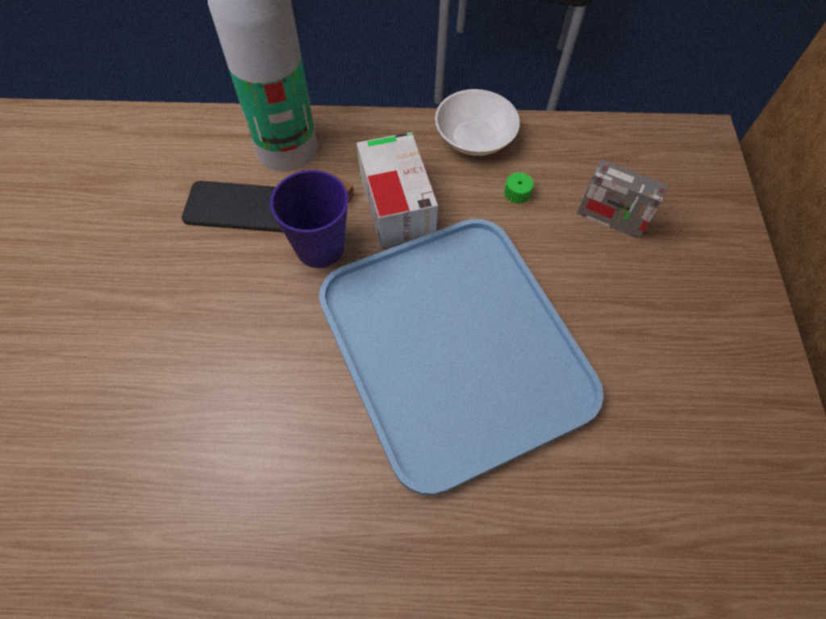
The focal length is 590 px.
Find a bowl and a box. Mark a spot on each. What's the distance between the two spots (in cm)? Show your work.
Bowl: at (477, 122), depth ≈ 86.5 cm
Box: at (397, 189), depth ≈ 72.4 cm
Gap across the image ≈ 17.2 cm
Depth gap = 86.5 - 72.4 = 14.1 cm
Distance = sqrt(gap across the image^2 + depth gap^2) = sqrt(17.2^2 + 14.1^2) = 22.2 cm
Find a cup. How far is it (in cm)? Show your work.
Pixel: (311, 211)
Edges: (293, 174), (341, 256)
Size in pixels = sqrt((341 - 293)^2 + (256 - 174)^2) = 95 px
Actual size ≈ 11.4 cm
Depth = focal length * actual size / size in pixels = 590 * 11.4 / 95 = 70.8 cm
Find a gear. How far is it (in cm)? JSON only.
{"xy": [519, 188], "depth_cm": 78.7}
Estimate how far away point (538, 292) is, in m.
0.722
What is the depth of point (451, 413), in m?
0.660
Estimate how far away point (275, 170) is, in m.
0.822
